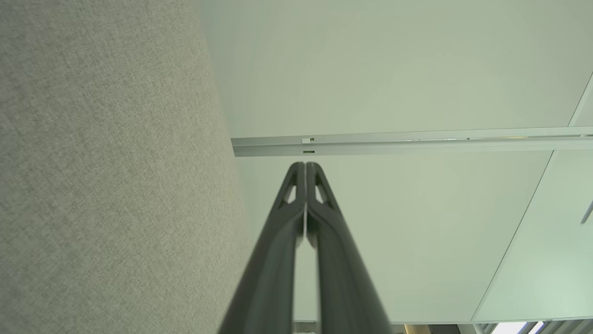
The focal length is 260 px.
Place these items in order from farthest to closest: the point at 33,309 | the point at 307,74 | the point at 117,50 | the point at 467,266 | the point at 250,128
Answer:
the point at 467,266, the point at 250,128, the point at 307,74, the point at 117,50, the point at 33,309

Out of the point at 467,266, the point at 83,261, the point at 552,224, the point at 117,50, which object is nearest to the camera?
the point at 83,261

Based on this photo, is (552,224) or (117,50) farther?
(552,224)

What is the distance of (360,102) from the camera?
69.4cm

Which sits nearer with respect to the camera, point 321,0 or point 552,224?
point 321,0

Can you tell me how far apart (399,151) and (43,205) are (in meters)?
0.792

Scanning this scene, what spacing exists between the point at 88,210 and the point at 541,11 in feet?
2.870

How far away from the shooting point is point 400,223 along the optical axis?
0.937 meters

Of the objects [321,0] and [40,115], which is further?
[321,0]

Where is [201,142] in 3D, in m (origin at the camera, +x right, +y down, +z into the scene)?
(-0.114, -0.031, 0.308)

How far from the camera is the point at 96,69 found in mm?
160

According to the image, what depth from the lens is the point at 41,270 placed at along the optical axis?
131mm

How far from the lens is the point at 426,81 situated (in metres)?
0.649

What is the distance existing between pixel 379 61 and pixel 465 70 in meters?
0.219

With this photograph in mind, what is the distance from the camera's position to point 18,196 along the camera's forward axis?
0.391 ft

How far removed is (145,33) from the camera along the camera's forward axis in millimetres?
206

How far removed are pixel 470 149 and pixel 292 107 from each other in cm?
54.4

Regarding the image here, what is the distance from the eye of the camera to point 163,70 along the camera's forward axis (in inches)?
9.15

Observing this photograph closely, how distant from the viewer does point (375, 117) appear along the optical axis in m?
0.716

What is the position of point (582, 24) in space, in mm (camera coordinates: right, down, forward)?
(672, -331, 541)

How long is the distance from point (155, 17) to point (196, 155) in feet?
0.471

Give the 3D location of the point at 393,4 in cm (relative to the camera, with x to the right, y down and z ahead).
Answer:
(22.3, -37.0, 55.5)

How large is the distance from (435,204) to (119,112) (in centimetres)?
94.2
